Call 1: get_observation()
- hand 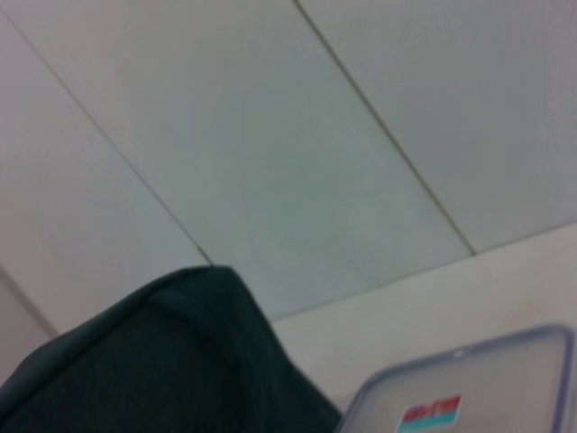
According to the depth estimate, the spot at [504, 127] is 428 millimeters from the camera.
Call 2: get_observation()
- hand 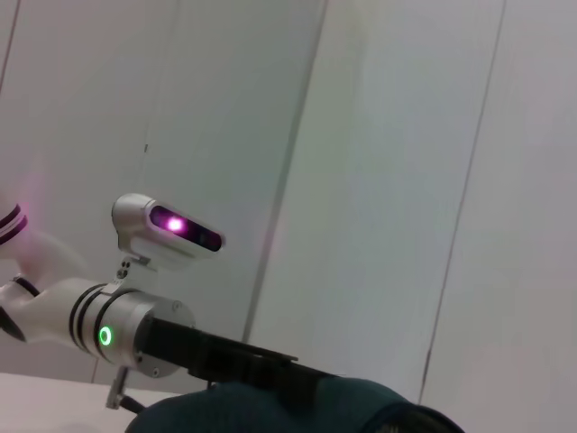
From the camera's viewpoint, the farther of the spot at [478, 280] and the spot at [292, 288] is the spot at [292, 288].
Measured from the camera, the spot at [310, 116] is 1107 millimeters away.
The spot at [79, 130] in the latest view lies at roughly 1051 millimeters from the camera.
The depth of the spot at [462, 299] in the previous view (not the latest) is 459 millimeters.
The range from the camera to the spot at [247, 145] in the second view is 1152 millimeters.
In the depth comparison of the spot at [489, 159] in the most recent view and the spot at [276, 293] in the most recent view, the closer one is the spot at [489, 159] in the most recent view.
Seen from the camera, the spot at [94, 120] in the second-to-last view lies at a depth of 631 millimeters.
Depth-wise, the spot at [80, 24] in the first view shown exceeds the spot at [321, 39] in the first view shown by 129 millimeters.
